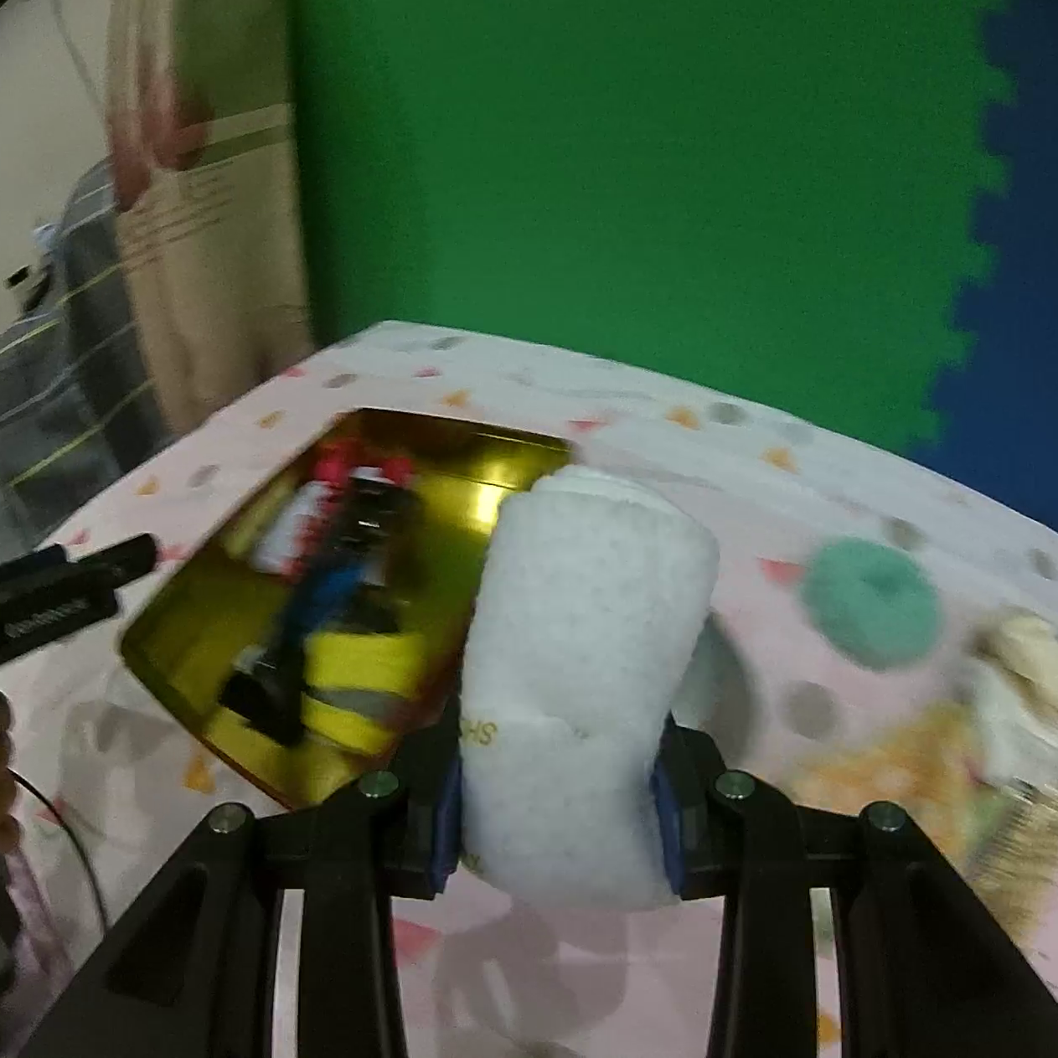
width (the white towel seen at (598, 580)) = 4 cm
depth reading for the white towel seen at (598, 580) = 9 cm
